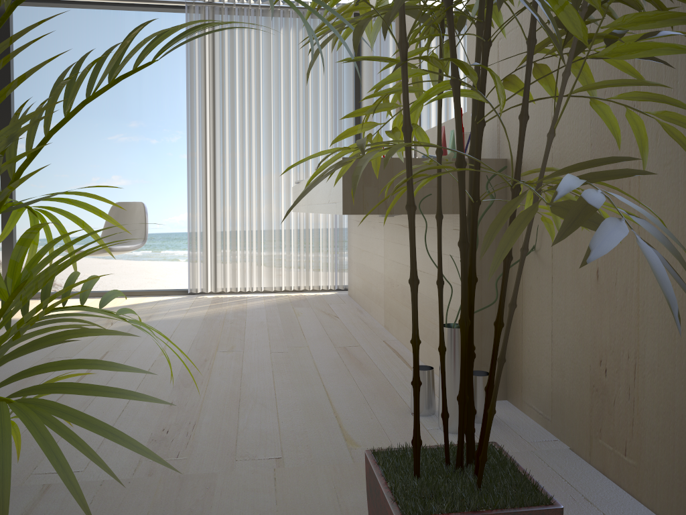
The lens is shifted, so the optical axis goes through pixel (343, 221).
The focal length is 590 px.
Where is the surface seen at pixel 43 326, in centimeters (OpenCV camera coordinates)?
(-159, 56, 314)

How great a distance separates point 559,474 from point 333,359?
1197 millimetres

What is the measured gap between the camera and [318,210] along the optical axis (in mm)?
2489

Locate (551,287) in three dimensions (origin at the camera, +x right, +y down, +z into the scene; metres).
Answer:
(0.57, 0.18, 1.62)

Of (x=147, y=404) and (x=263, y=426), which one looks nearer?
(x=263, y=426)

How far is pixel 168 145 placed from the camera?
14162 mm

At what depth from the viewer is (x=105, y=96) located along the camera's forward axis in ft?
45.1

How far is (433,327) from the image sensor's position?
2.24 m

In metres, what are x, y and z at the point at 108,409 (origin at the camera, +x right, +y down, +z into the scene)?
(-0.73, 0.58, 1.84)

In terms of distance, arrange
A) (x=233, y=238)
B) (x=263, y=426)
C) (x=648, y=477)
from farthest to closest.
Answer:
(x=233, y=238)
(x=263, y=426)
(x=648, y=477)

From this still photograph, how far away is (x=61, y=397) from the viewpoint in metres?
1.95

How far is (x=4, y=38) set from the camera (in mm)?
4075

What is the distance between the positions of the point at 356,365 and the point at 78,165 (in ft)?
42.4

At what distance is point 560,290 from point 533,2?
1059 mm

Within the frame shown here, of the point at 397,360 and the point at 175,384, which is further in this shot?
the point at 397,360

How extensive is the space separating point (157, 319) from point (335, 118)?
75.5 inches

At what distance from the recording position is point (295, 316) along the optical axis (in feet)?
11.2

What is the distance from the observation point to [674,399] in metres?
1.14

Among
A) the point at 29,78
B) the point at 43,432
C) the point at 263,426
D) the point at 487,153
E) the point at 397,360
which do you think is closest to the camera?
the point at 43,432

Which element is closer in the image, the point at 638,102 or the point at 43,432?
the point at 43,432

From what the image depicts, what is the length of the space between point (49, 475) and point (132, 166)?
529 inches

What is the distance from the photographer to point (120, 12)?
544 inches

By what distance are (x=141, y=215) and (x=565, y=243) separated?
3.01 metres
